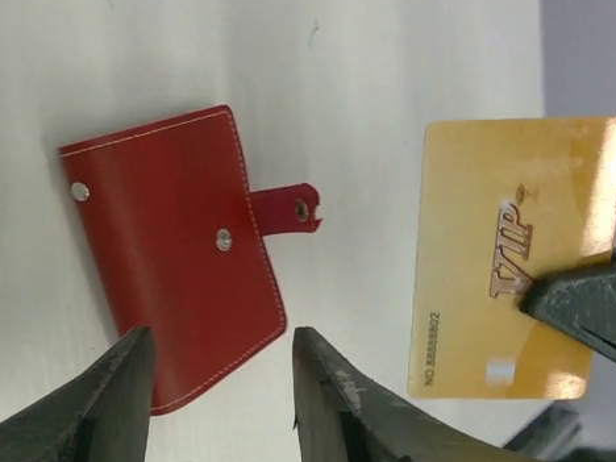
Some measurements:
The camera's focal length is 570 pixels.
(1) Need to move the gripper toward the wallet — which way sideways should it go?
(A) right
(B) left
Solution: B
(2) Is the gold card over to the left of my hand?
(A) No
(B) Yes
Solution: A
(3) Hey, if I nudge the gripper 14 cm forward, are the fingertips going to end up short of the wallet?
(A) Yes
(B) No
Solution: B
